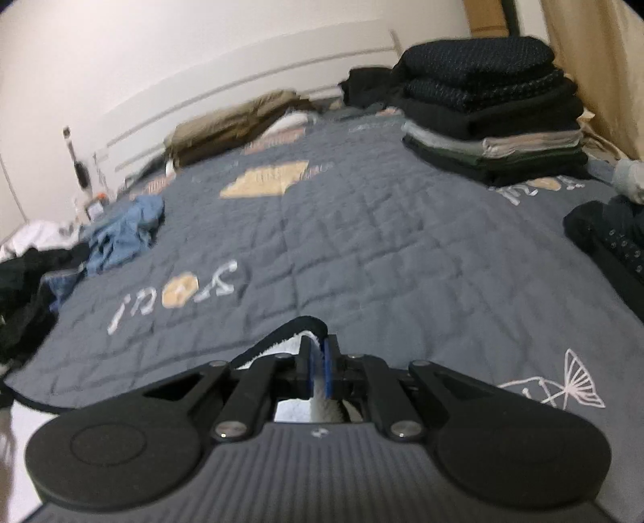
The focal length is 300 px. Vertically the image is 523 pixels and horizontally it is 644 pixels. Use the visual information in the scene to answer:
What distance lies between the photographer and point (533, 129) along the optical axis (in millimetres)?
329

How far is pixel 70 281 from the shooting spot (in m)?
0.473

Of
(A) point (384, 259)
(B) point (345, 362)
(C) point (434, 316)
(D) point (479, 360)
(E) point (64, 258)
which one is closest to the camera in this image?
(B) point (345, 362)

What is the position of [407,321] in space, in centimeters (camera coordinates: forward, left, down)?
(23.1, -7.1, 4.1)

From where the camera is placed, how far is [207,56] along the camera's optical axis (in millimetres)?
1198

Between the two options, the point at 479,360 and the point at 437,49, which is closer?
the point at 479,360

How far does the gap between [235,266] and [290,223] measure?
0.367ft

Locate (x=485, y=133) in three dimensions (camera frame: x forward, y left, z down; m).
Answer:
(0.340, -0.232, -0.191)

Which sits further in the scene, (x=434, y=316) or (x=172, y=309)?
(x=172, y=309)

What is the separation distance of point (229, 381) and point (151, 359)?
25.2 cm

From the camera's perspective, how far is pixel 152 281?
408 mm

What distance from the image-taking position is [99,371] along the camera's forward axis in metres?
0.271

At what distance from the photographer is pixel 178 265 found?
0.427m

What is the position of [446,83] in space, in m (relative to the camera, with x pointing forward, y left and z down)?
(0.351, -0.189, -0.275)

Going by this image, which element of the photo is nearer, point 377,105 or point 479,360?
point 479,360

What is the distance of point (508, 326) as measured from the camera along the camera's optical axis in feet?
0.631

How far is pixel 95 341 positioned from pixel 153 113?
147.7cm

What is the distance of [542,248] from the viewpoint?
9.58 inches

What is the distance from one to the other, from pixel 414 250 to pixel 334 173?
0.333 meters

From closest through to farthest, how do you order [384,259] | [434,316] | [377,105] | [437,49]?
[434,316] < [384,259] < [437,49] < [377,105]

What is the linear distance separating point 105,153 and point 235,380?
6.438ft

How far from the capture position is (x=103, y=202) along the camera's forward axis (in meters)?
1.514

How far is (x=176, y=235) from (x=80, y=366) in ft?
1.055
